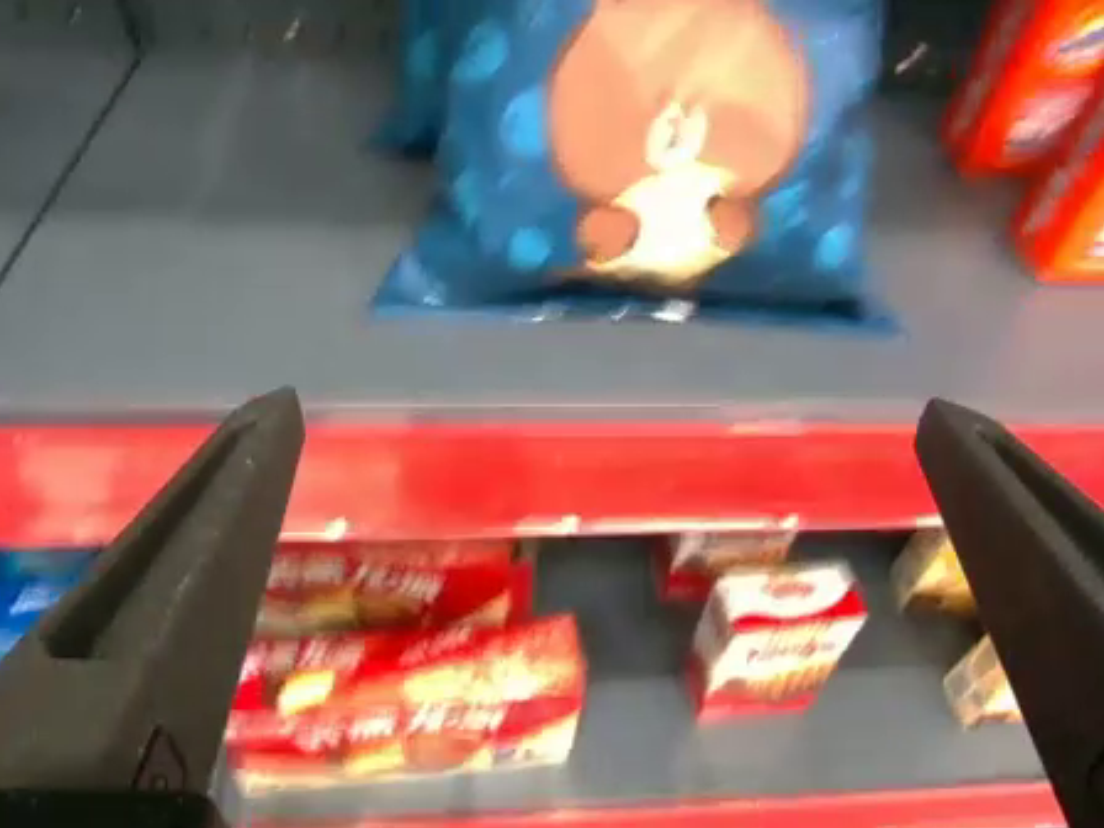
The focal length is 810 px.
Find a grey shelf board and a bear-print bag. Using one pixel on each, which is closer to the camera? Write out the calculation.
Grey shelf board: pixel (181, 299), depth ≈ 31.2 cm
Bear-print bag: pixel (656, 151), depth ≈ 26.5 cm
Comparison: 26.5 < 31.2
Closer: bear-print bag
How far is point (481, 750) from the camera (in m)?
0.554
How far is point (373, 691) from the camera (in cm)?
49.4
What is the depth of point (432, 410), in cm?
27.8
